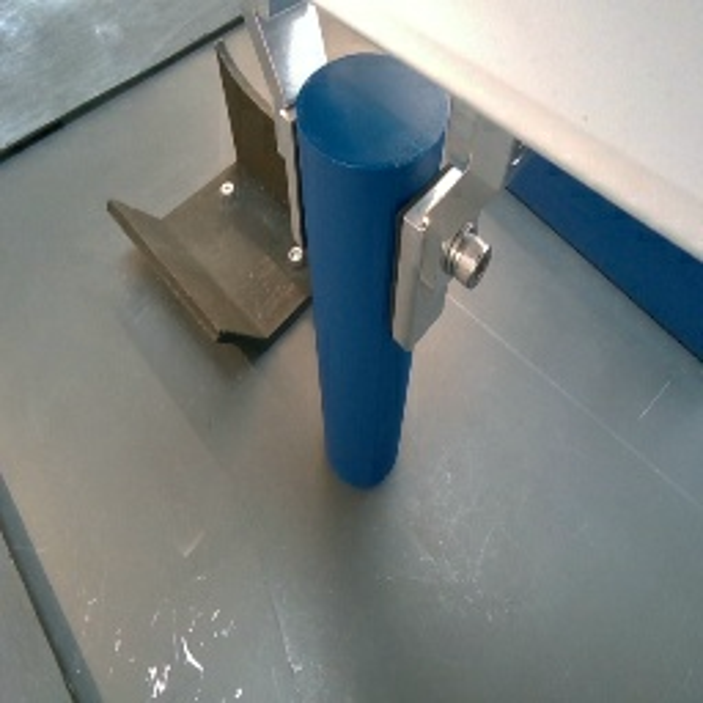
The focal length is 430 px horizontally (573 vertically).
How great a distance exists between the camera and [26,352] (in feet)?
0.876

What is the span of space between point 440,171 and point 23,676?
215 mm

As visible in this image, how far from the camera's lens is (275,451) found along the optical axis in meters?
0.233

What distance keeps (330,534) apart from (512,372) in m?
0.126

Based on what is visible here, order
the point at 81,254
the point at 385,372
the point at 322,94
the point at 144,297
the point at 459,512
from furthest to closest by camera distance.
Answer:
the point at 81,254 → the point at 144,297 → the point at 459,512 → the point at 385,372 → the point at 322,94

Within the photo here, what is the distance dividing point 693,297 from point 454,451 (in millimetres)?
152

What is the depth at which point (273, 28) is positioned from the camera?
4.80 inches

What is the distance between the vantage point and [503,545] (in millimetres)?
207

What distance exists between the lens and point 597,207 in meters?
0.268

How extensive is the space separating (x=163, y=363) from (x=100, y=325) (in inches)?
2.09

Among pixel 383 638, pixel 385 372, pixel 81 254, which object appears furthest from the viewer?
pixel 81 254

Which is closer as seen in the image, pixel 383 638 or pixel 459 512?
pixel 383 638

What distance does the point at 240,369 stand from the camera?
0.257 meters

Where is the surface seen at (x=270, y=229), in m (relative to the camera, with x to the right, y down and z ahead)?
(-0.051, -0.064, 0.299)

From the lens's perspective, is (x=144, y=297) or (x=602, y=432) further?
(x=144, y=297)

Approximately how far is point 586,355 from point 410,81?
0.639 feet

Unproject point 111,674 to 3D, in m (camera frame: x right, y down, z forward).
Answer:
(-0.103, 0.107, 0.188)

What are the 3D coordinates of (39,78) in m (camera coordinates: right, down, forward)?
(-0.261, -0.176, 0.365)

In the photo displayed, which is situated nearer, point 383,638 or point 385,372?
point 385,372

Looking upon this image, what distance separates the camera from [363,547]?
0.209 m

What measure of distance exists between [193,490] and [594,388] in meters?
0.227

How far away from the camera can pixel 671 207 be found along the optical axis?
61 mm

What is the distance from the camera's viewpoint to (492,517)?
0.699 ft
